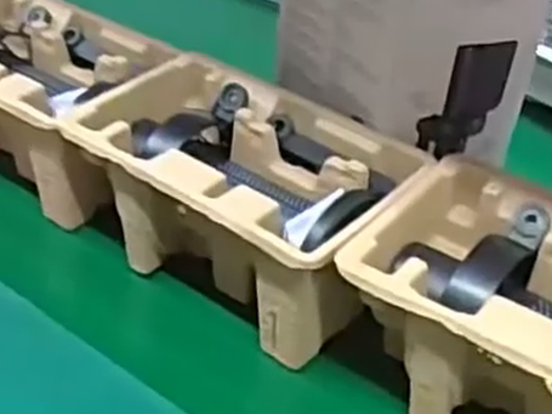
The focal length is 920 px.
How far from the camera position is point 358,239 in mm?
533

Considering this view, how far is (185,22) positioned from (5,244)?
1.578 feet

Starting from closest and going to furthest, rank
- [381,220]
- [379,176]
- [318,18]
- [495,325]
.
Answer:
[495,325], [381,220], [379,176], [318,18]

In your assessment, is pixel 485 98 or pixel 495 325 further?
pixel 485 98

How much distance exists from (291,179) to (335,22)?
11.9 cm

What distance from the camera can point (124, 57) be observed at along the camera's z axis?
2.350ft

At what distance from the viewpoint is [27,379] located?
0.58 metres

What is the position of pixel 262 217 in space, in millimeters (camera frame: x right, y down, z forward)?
(-8, 6, 554)

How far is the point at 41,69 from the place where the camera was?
767 mm

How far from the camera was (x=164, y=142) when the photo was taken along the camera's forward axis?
2.105ft

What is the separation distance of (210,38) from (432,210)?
0.63 m

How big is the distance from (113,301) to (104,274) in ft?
0.07

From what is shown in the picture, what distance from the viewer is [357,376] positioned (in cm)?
59.7

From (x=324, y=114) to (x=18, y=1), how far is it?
0.31 m

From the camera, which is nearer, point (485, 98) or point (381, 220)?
point (381, 220)

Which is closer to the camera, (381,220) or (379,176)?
(381,220)

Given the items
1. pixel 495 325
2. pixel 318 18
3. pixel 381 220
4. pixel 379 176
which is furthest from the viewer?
pixel 318 18

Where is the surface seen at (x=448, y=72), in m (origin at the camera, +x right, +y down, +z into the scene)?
(0.117, -0.092, 0.630)

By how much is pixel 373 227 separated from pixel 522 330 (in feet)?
0.35

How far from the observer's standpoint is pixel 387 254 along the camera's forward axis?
553 millimetres

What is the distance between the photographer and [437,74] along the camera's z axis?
2.074 ft

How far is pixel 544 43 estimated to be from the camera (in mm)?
853

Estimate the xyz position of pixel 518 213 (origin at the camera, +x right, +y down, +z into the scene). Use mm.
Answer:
(149, 4, 573)
